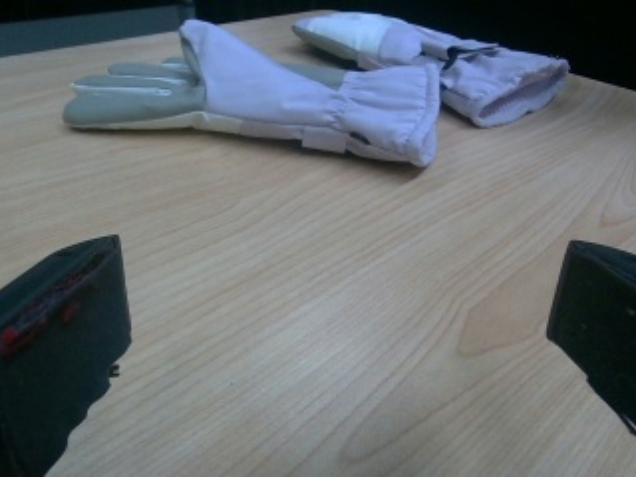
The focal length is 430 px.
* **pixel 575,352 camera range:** 8 cm
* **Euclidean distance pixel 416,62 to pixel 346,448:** 31 cm
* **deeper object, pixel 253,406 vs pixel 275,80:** pixel 275,80
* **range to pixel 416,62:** 35 cm
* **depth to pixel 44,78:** 36 cm
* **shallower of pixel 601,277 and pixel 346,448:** pixel 601,277
